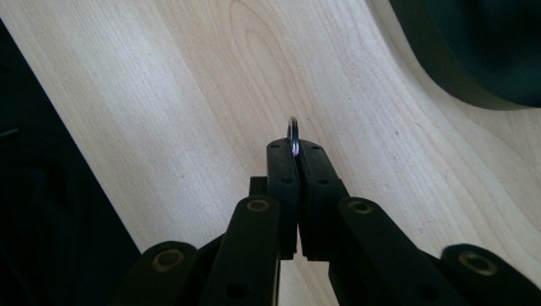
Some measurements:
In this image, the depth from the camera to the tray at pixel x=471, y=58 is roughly 7.3 inches.
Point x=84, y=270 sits 8.4 inches from the camera.
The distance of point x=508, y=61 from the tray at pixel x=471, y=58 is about 0.9 inches.
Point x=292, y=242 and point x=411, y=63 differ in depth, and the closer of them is point x=292, y=242.
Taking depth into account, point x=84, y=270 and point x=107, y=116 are 4.9 inches apart.
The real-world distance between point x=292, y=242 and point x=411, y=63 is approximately 6.4 inches.
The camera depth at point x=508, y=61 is 7.2 inches.
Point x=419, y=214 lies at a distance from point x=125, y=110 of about 8.4 inches.
